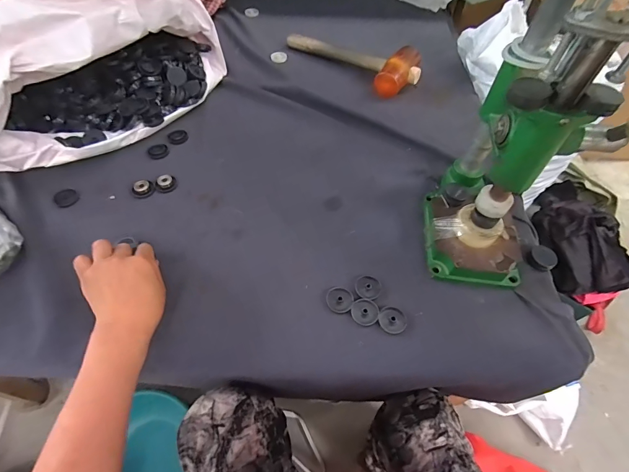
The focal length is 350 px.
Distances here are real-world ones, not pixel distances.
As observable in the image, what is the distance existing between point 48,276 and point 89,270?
0.12m

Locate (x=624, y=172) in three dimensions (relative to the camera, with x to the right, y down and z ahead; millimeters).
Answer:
(1170, -239, 1312)

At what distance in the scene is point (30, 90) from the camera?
0.59 meters

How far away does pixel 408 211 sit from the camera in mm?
526

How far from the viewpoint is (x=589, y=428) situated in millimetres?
776

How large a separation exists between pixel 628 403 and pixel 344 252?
2.898 ft

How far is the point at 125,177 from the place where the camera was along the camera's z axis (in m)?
0.55

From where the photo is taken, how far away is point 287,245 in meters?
0.49

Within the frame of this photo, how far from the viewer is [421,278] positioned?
0.46 m

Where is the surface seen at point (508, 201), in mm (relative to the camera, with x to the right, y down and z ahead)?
(231, -42, 415)

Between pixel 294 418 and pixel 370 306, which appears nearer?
pixel 370 306

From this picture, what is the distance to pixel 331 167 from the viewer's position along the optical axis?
1.861 feet

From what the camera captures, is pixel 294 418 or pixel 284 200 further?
pixel 294 418

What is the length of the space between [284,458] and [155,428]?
457mm

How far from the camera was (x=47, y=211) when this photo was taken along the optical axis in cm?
50.6

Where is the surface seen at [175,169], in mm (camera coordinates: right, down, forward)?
(-227, -109, 566)

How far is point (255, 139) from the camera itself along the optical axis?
0.60 metres

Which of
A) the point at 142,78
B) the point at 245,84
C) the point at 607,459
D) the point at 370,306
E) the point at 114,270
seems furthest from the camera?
the point at 607,459

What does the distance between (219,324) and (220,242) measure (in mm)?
120

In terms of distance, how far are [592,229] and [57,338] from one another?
1.06 meters

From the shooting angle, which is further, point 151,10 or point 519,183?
point 151,10

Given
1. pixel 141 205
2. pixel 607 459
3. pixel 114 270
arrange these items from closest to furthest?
pixel 114 270, pixel 141 205, pixel 607 459

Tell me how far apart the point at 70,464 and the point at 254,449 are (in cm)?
17.2
